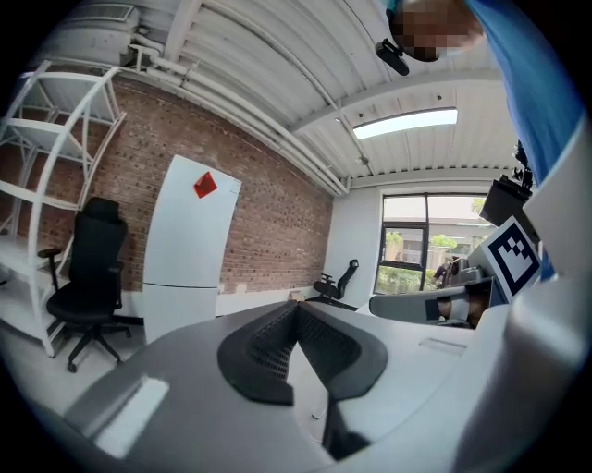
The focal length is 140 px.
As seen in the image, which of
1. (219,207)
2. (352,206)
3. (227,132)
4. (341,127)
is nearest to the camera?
(219,207)

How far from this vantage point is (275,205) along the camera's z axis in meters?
2.117

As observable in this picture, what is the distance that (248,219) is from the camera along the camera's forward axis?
1.809m

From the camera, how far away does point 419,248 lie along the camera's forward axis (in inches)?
86.22

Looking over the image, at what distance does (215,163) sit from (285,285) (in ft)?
6.960

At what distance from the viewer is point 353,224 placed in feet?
9.740

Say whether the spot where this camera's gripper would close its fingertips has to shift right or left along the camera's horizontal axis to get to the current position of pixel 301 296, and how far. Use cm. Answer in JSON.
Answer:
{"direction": "right", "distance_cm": 12.1}

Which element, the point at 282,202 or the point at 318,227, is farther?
the point at 318,227

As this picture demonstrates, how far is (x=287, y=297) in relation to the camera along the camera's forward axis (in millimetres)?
2406

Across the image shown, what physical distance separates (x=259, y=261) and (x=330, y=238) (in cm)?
191.8

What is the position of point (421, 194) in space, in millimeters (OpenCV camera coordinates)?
(2645, -835, 2249)

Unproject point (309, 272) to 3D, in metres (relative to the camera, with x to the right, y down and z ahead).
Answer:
(0.323, 0.780, 2.827)

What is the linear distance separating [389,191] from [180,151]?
362.3 centimetres

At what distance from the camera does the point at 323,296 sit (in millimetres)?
2862

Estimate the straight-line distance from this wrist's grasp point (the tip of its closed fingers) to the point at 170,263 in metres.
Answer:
1.000

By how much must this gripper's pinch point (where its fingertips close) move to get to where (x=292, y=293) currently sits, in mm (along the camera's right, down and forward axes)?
(-27, 999, 2272)

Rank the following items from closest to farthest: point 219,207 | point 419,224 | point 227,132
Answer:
point 219,207 → point 227,132 → point 419,224

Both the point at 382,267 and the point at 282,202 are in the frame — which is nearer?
the point at 282,202

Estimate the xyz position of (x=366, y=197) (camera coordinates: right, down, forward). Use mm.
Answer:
(1633, -839, 2871)

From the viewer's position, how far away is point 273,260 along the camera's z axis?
2.143 m

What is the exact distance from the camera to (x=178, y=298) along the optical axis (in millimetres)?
733

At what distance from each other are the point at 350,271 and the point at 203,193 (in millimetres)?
2625

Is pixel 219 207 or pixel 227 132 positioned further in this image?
pixel 227 132

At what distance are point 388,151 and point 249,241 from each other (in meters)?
2.679

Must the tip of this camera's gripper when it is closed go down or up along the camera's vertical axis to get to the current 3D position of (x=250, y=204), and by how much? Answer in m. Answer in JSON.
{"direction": "up", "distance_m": 0.458}

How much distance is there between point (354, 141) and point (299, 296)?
2.799m

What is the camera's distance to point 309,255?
9.174ft
